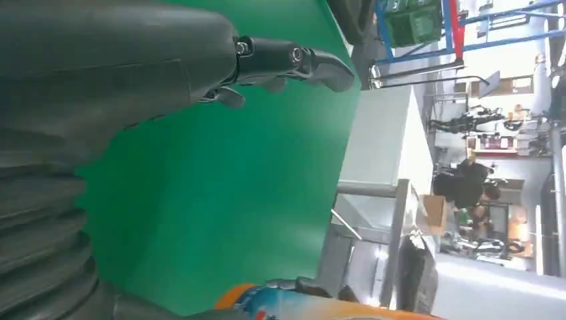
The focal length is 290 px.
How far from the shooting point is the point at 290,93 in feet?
1.71

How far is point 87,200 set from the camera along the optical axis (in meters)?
0.24

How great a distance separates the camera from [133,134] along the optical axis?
0.28 m
